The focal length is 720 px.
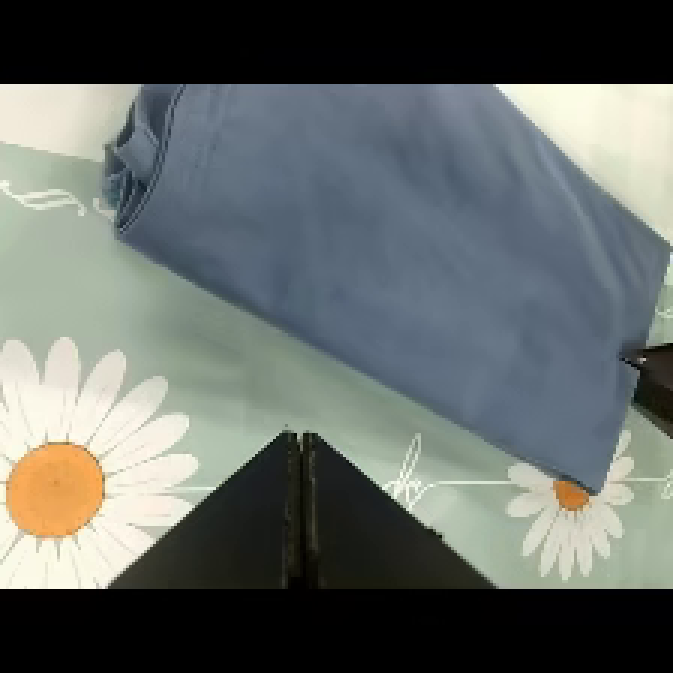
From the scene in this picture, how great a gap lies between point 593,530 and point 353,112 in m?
0.296

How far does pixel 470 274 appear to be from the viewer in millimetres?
396

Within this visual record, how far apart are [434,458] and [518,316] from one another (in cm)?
9.6

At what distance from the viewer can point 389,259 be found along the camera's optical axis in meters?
0.369

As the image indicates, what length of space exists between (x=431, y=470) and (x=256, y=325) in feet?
0.420

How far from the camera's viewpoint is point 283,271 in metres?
0.339

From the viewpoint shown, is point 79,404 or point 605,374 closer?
point 79,404

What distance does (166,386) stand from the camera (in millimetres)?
310

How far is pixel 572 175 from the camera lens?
44.2 centimetres

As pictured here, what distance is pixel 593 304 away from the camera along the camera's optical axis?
0.445 metres

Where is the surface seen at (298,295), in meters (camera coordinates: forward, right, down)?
(0.343, -0.007, -0.025)

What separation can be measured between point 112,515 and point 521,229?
27.1cm

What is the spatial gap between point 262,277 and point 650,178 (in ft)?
0.993

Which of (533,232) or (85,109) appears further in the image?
(533,232)

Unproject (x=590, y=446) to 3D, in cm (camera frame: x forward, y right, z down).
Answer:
(43.4, 16.6, 5.9)

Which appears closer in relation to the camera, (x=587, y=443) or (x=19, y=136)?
(x=19, y=136)

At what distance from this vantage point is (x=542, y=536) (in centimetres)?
43.1

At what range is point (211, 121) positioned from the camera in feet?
1.053

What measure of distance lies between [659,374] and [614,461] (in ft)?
0.215

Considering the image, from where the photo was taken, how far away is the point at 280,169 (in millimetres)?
339

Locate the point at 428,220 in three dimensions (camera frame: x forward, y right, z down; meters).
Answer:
(0.383, 0.061, -0.068)
